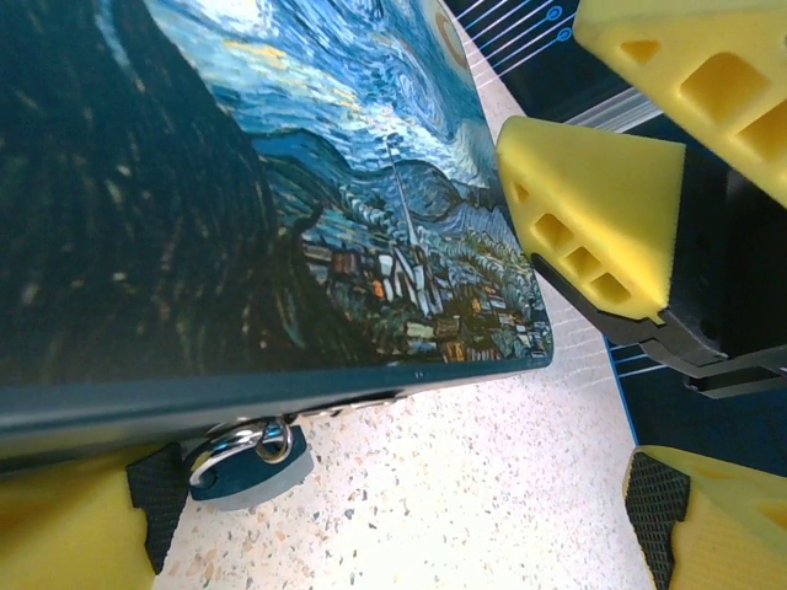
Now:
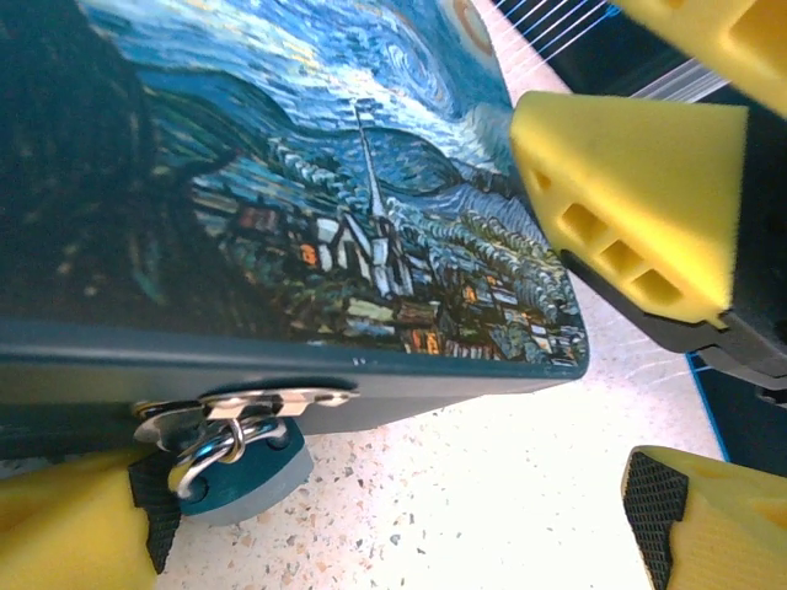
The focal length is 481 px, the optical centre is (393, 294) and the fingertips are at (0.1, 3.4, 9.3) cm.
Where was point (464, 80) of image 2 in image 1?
[451, 98]
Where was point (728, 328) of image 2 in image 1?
[665, 324]
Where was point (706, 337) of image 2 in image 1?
[647, 331]
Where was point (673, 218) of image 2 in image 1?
[625, 230]
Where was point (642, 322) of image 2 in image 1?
[596, 318]
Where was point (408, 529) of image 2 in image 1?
[361, 504]
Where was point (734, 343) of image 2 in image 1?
[669, 337]
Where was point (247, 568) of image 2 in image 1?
[210, 533]
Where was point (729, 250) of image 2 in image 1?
[668, 260]
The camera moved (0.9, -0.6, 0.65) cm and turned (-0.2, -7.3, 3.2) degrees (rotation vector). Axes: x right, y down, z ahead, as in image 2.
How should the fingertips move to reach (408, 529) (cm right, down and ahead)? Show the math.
Match in image 1: (361, 504)
Lens distortion: small
With the camera's turn undone = (361, 504) rotated by (0.2, 7.3, -3.2) degrees = (434, 502)
Parallax in y = 502 - 529 = -27 px
Pixels from centre = 502 - 294 = 208 px
Depth = (focal length * move down - pixels from centre * move ahead) / parallax = (481 * (-0.6) - 208 * 0.65) / (-27) = (-288.6 - 135.2) / (-27) = -423.8 / (-27) = 15.7 cm
Right of the camera = (x - centre x) * depth / focal length = (408 - 393) * 15.7 / 481 = 0.5 cm
Down from the camera = (y - centre y) * depth / focal length = (529 - 294) * 15.7 / 481 = 7.7 cm
Offset = (right, down, depth) - fingertips = (0.5, 7.7, 15.7) - (0.1, 3.4, 9.3) = (0.4, 4.3, 6.4) cm
Would closing now pinch that exact spot? no
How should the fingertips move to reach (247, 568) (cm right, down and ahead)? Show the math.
Match in image 1: (210, 533)
Lens distortion: small
With the camera's turn undone = (210, 533) rotated by (0.2, 7.3, -3.2) degrees = (290, 530)
Parallax in x = 290 - 247 = 43 px
Pixels from centre = 290 - 393 = -103 px
Depth = (focal length * move right - pixels from centre * move ahead) / parallax = (481 * 0.9 - (-103) * 0.65) / 43 = (432.9 - (-66.95)) / 43 = 499.85 / 43 = 11.6 cm
Right of the camera = (x - centre x) * depth / focal length = (247 - 393) * 11.6 / 481 = -3.5 cm
Down from the camera = (y - centre y) * depth / focal length = (568 - 294) * 11.6 / 481 = 6.6 cm
Offset = (right, down, depth) - fingertips = (-3.5, 6.6, 11.6) - (0.1, 3.4, 9.3) = (-3.6, 3.2, 2.3) cm
Would closing now pinch that exact spot? no
